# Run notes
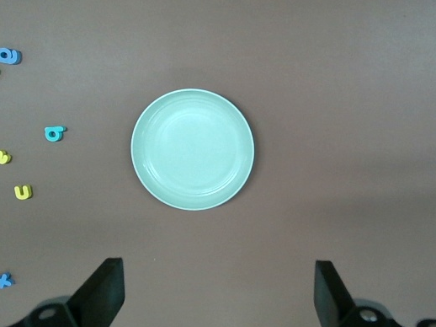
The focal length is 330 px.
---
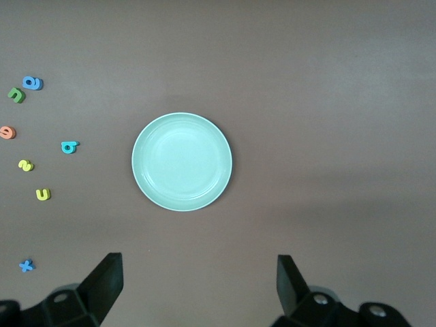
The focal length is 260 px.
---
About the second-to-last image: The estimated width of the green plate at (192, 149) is 20.0 centimeters.
